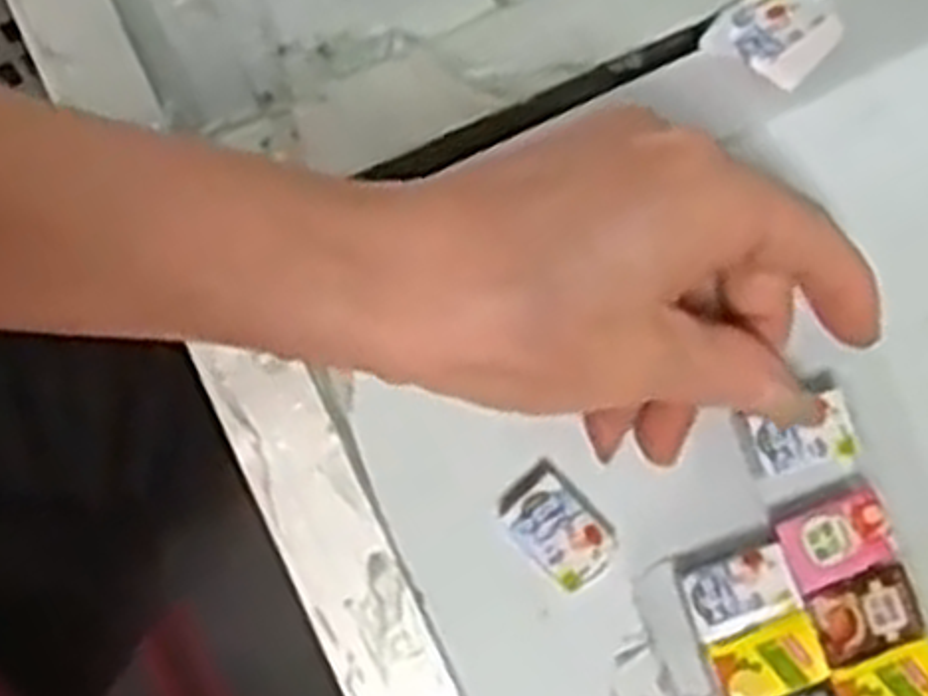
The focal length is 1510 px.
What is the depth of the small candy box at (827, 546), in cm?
36.1
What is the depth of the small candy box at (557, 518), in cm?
36.0
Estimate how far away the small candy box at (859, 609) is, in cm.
35.7
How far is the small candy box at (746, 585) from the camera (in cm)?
35.8
